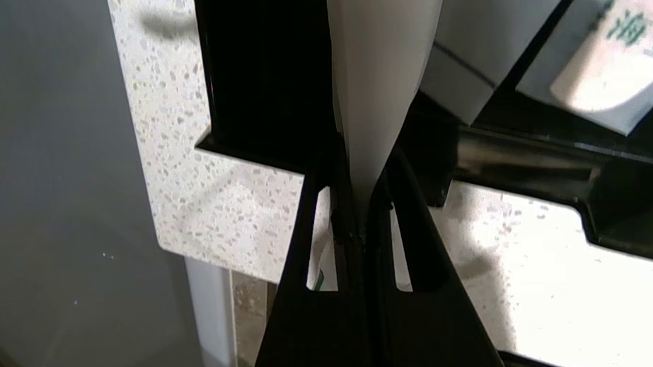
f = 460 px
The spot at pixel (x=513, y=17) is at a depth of 13.0 cm.
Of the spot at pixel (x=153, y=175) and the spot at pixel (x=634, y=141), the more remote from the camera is the spot at pixel (x=153, y=175).
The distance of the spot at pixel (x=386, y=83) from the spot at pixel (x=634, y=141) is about 10.7 cm.
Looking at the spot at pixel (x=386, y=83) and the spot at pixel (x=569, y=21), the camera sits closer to the spot at pixel (x=386, y=83).
